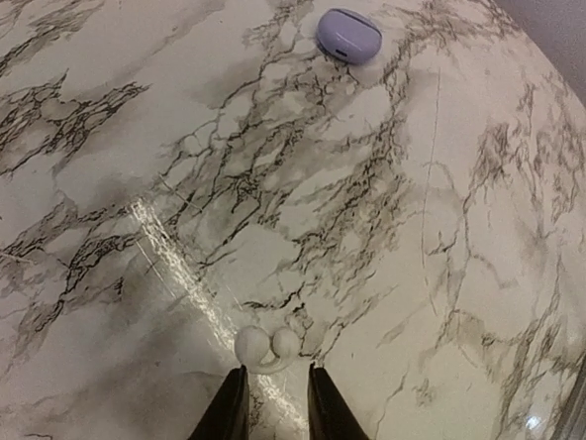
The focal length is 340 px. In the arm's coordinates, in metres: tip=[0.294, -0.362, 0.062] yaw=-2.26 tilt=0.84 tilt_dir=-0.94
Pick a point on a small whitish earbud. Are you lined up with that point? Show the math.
Small whitish earbud: pixel (252, 340)
Spot straight below the gripper: (248, 367)
Offset right in the image ≈ 0.003 m
Offset up in the image ≈ 0.013 m
Image right, in the arm's axes = (cos(yaw), sin(yaw)) = (cos(-2.26), sin(-2.26)) = (-0.636, -0.772)
Image up, in the arm's axes = (-sin(yaw), cos(yaw)) = (0.772, -0.636)
Move = offset right · image right + offset up · image up = 0.003 · (-0.636, -0.772) + 0.013 · (0.772, -0.636) = (0.008, -0.011) m
Target = tip + move = (0.294, -0.362) + (0.008, -0.011) = (0.302, -0.373) m
Length of the move = √(0.008² + (-0.011)²) = 0.014 m
Lined up (within 0.02 m)? 0.014 < 0.02, so yes
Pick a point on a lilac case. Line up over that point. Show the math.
Lilac case: pixel (346, 34)
Spot straight below the gripper: (248, 367)
Offset right in the image ≈ 0.062 m
Offset up in the image ≈ 0.204 m
Image right, in the arm's axes = (cos(yaw), sin(yaw)) = (cos(-2.26), sin(-2.26)) = (-0.636, -0.772)
Image up, in the arm's axes = (-sin(yaw), cos(yaw)) = (0.772, -0.636)
Move = offset right · image right + offset up · image up = 0.062 · (-0.636, -0.772) + 0.204 · (0.772, -0.636) = (0.118, -0.178) m
Target = tip + move = (0.294, -0.362) + (0.118, -0.178) = (0.412, -0.540) m
Length of the move = √(0.118² + (-0.178)²) = 0.214 m
Lined up before moving (within 0.02 m)? 0.214 ≥ 0.02, so no
